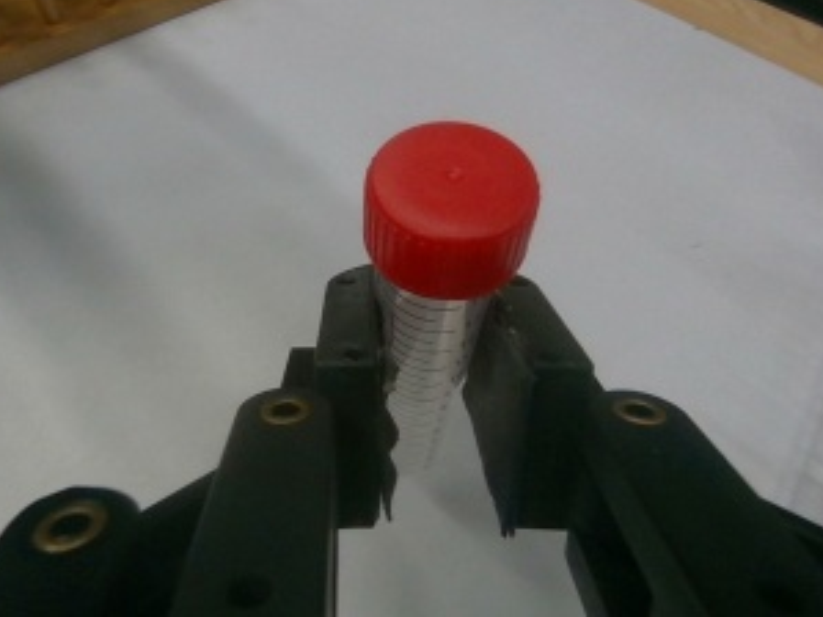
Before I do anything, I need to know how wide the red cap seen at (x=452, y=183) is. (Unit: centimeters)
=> 1.7 centimeters
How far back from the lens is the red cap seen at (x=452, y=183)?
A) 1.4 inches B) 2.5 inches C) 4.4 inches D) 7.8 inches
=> B
